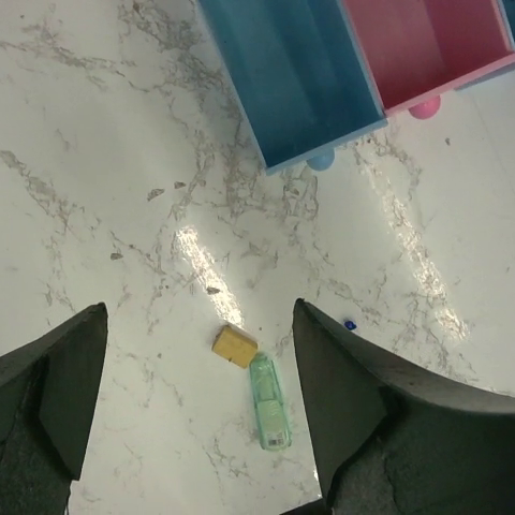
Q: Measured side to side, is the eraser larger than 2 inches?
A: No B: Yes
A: A
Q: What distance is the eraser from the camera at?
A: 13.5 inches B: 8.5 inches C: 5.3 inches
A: A
